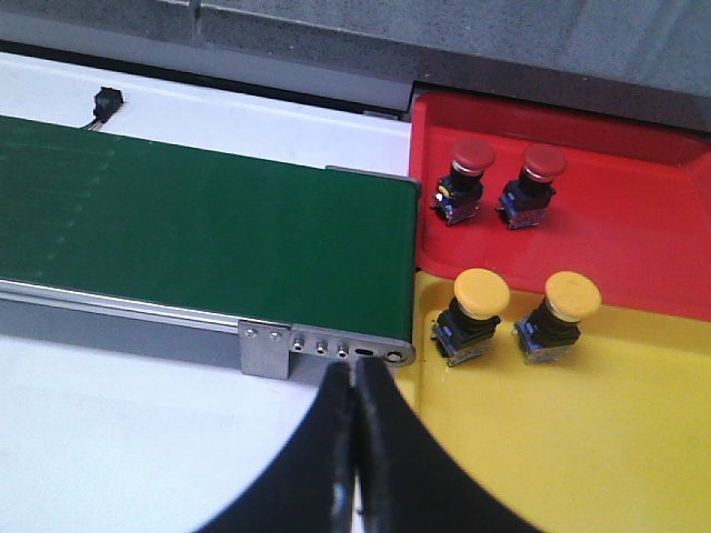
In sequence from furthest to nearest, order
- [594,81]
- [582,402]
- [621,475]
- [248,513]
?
[594,81] > [582,402] > [621,475] > [248,513]

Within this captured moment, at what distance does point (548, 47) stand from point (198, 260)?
409 millimetres

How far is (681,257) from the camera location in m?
0.508

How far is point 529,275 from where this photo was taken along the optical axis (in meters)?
0.472

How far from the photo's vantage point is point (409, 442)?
0.080m

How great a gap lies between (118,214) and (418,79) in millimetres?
323

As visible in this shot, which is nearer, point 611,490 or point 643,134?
point 611,490

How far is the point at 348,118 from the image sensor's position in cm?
59.6

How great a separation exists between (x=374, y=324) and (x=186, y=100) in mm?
369

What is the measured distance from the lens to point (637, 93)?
53.3cm

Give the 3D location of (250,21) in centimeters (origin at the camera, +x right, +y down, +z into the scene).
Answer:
(-9.8, -22.4, 53.1)

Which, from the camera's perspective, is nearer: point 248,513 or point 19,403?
point 248,513

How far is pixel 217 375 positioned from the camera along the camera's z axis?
1.282 feet

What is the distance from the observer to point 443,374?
40.5cm

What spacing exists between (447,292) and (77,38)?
1.547 feet

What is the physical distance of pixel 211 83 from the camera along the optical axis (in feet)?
1.987

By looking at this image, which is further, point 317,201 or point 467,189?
point 467,189

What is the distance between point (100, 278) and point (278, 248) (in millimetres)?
114

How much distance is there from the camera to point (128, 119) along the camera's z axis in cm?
55.6

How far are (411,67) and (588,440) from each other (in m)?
0.369

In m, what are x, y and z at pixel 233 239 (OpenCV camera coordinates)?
(-0.082, -0.010, 0.380)

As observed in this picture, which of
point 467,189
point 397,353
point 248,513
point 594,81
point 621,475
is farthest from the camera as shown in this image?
point 594,81

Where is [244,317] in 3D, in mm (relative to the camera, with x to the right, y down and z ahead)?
(-67, 40, 343)
